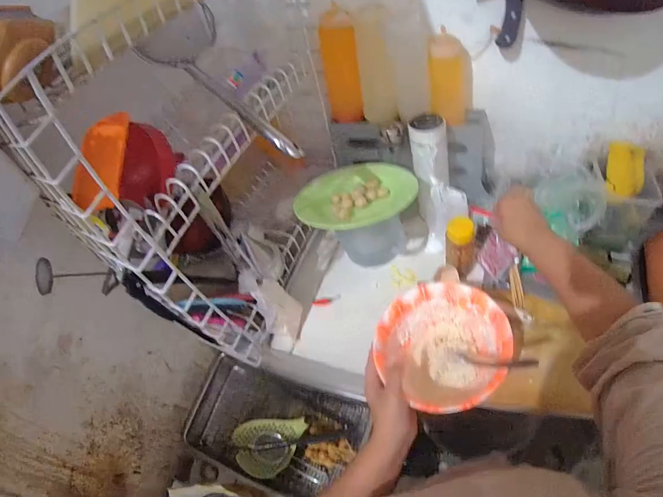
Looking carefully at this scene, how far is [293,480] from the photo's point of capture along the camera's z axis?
0.642 m

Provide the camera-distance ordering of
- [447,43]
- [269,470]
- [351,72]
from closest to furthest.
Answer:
[447,43] → [351,72] → [269,470]

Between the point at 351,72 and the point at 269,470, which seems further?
the point at 269,470

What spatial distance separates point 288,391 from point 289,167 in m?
0.538

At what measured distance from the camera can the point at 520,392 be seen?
1.365 feet

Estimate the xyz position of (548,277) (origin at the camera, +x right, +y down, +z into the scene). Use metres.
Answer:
(0.265, 0.036, 0.370)

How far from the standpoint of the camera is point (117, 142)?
370 millimetres

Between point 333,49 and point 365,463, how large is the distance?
0.636m

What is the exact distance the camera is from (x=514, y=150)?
0.615m

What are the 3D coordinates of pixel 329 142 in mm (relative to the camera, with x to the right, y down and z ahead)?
(-7, -215, 693)

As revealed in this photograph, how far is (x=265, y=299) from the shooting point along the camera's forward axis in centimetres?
56.2

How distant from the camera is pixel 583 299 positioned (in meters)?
0.311

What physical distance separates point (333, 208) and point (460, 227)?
0.204 metres

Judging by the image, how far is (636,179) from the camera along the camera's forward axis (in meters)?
0.429

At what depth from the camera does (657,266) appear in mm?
438

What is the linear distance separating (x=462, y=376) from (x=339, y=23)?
1.963 feet

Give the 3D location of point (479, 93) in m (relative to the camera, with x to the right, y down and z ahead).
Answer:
(0.265, -0.291, 0.561)

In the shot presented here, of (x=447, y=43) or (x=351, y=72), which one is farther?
(x=351, y=72)

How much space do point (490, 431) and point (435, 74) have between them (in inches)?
40.21

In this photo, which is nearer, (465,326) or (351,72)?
(465,326)

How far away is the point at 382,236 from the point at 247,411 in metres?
0.559

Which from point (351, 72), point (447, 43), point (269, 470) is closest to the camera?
point (447, 43)

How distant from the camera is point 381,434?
36.4cm
